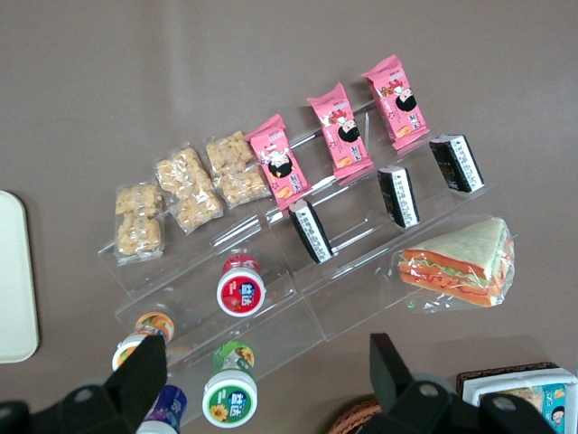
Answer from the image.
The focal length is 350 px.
Query: Can you tell me whether the surface at <224, 232> or the surface at <247, 402> is closer to the camera?
a: the surface at <224, 232>
b: the surface at <247, 402>
Result: b: the surface at <247, 402>
Query: What is the depth value of the green gum at <230, 396>?
a: 0.346 metres
b: 0.562 metres
Result: a: 0.346 metres
Query: Who's closer to the camera, the surface at <545, 401> or the surface at <272, 193>?
a: the surface at <272, 193>
b: the surface at <545, 401>
Result: a: the surface at <272, 193>
Query: Depth reading at the surface at <286, 178>?
a: 0.487 metres
b: 0.876 metres
Result: a: 0.487 metres
Query: Looking at this photo, what's the depth of the surface at <88, 367>?
a: 0.560 metres
b: 1.050 metres
Result: a: 0.560 metres
